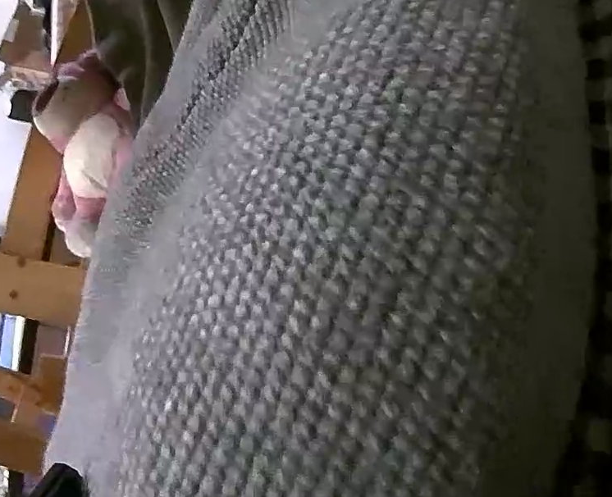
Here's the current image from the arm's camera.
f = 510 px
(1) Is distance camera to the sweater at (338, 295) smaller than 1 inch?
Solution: no
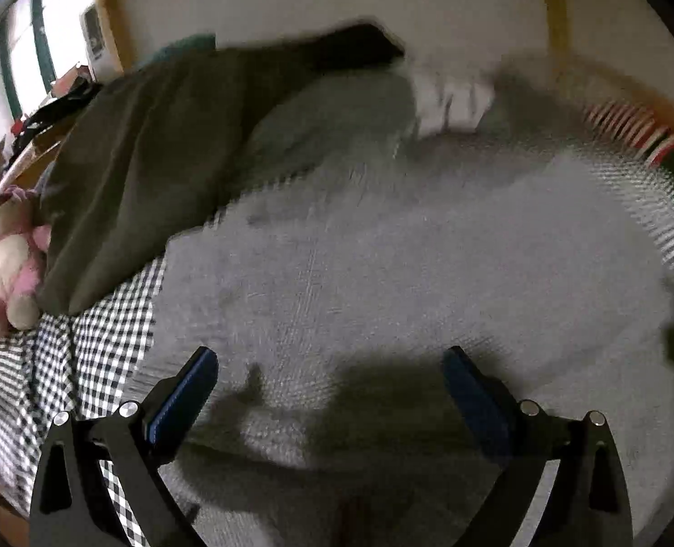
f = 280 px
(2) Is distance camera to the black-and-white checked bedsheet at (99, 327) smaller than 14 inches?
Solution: yes
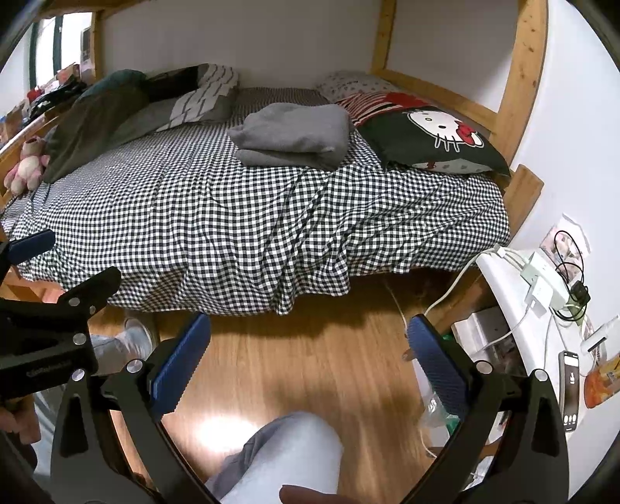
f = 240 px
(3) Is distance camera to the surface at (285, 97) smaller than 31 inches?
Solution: no
